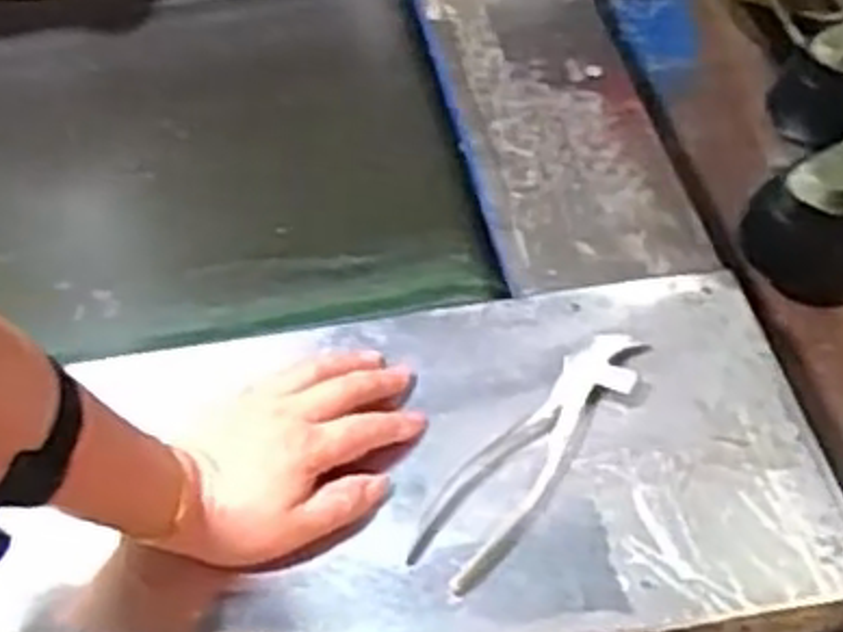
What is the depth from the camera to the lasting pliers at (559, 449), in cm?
73.1
